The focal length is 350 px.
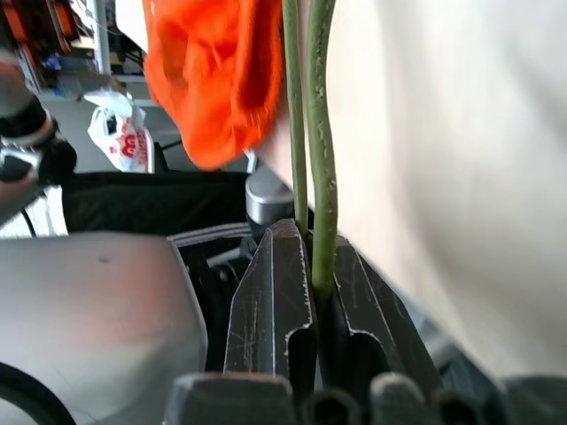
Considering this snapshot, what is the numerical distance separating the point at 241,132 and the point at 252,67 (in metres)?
0.034

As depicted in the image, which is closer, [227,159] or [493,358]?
[493,358]

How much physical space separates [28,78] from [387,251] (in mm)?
284

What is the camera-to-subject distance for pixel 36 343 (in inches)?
9.14

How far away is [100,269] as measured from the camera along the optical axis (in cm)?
28.9

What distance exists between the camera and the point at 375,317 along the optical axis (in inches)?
2.38

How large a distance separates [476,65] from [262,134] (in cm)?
11.0

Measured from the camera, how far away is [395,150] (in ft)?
0.387

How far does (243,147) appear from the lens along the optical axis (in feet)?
0.632

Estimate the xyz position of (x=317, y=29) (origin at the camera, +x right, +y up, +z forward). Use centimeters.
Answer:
(0.7, 3.4, 6.4)

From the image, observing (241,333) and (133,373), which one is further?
(133,373)

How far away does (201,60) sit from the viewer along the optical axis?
0.211m

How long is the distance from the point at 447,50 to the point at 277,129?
3.94 inches

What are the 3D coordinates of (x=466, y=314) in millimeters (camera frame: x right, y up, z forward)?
(56, -31, 104)

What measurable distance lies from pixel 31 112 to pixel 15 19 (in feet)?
0.565

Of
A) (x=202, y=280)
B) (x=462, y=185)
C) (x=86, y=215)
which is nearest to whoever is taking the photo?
(x=462, y=185)

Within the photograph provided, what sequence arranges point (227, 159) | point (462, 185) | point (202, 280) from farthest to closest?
point (202, 280) → point (227, 159) → point (462, 185)

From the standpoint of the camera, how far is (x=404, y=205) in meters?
0.118

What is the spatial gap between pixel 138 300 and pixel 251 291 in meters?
0.245

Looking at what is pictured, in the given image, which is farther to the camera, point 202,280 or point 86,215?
point 86,215

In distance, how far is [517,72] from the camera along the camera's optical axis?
0.082 metres

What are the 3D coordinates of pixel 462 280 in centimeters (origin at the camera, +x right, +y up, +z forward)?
(5.4, -2.0, 10.3)

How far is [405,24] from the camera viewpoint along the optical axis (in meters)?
0.108
